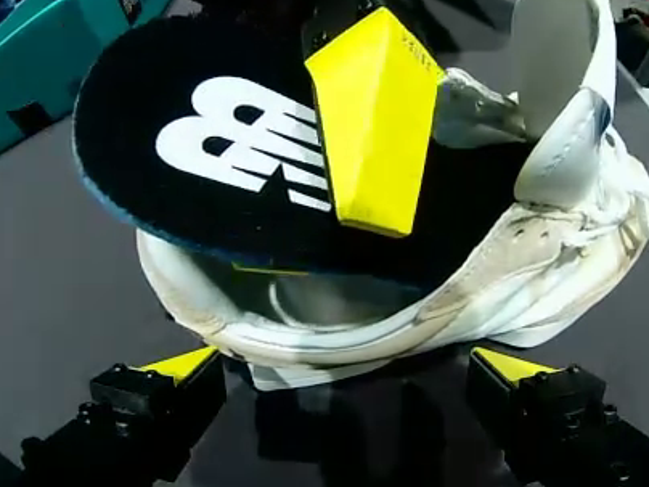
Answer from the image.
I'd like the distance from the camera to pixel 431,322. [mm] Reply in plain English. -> Pixel 431,322 is at a depth of 100 mm.
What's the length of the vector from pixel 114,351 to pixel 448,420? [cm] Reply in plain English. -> The distance from pixel 114,351 to pixel 448,420 is 21 cm.
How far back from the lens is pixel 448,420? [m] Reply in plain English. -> The estimated depth of pixel 448,420 from the camera is 0.16 m.
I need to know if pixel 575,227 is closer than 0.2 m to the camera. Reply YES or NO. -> YES
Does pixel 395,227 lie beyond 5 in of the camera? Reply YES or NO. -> NO
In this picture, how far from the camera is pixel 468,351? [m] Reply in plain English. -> Pixel 468,351 sits 0.17 m from the camera.
